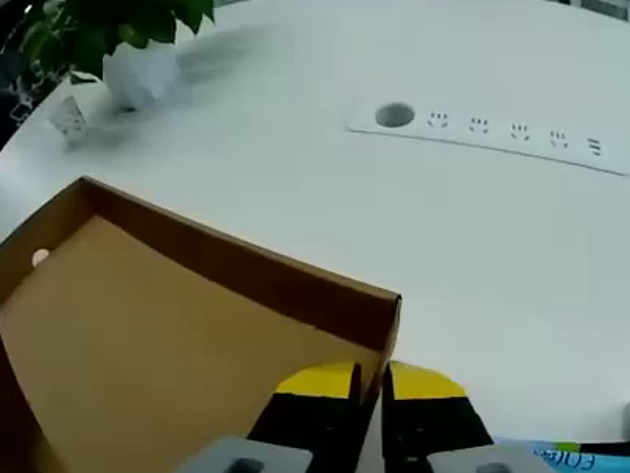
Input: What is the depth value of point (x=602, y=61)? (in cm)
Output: 30.8 cm.
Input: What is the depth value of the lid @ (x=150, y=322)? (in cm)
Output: 18.2 cm.
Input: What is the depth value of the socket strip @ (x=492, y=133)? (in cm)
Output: 27.3 cm.
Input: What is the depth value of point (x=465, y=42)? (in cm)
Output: 38.9 cm.
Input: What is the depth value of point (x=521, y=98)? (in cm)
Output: 29.3 cm.
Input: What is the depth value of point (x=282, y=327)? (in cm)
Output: 16.8 cm.
